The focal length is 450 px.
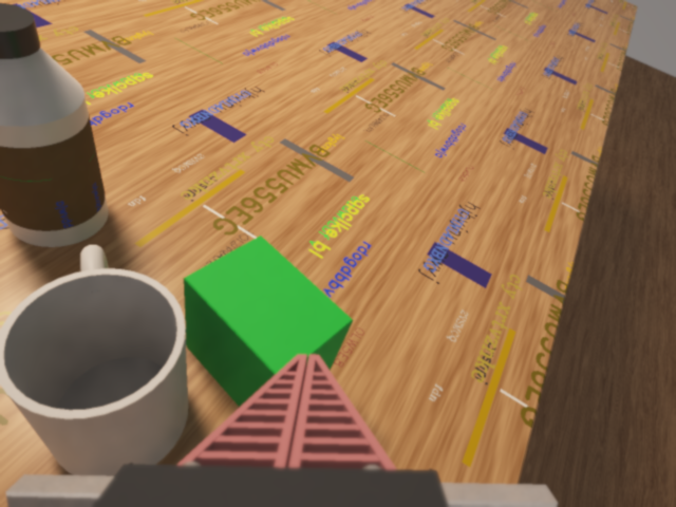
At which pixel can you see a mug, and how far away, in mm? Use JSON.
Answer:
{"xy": [97, 364], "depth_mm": 242}

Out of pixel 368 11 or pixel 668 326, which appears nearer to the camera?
pixel 368 11

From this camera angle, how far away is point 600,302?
1667mm

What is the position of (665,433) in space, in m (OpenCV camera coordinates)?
(0.990, 0.544, 1.350)

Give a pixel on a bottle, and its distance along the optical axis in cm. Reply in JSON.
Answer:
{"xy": [44, 143], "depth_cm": 23.6}

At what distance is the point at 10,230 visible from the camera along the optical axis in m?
0.289

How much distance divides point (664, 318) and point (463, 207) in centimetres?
172.2

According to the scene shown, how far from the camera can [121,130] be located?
0.378 metres

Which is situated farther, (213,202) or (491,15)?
(491,15)

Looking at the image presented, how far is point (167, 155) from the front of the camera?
37.0 cm

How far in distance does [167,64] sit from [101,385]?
13.75 inches

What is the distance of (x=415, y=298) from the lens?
0.330 m

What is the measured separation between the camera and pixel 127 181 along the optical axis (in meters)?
0.341

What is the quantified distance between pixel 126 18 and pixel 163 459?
0.486m

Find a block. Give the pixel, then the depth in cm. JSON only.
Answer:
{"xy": [258, 318], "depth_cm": 20.9}

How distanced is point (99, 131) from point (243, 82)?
0.161 m

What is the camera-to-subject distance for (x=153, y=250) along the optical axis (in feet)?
0.999

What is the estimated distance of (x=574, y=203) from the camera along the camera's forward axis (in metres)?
0.464

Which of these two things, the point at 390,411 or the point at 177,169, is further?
the point at 177,169

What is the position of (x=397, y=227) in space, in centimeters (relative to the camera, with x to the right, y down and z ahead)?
(5.0, -2.2, 37.7)
